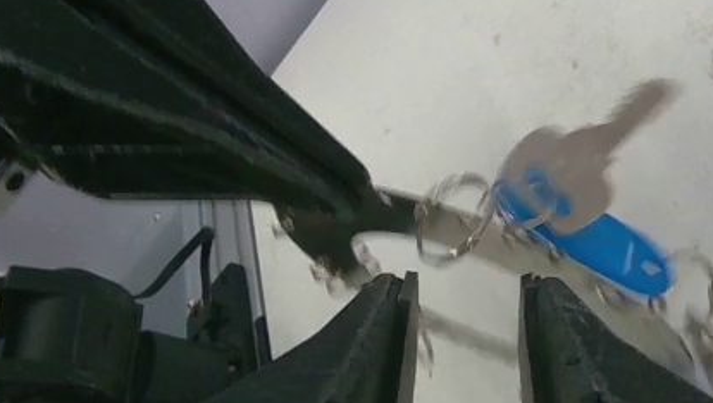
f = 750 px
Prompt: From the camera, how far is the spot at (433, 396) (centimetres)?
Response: ~35.9 centimetres

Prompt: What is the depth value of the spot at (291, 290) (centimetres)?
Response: ~50.9 centimetres

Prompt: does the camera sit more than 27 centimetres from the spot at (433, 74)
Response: yes

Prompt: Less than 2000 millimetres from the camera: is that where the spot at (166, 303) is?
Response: yes

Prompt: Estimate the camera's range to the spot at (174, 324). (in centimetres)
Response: ~64.2 centimetres

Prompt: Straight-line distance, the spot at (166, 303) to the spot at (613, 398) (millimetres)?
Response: ~631 millimetres

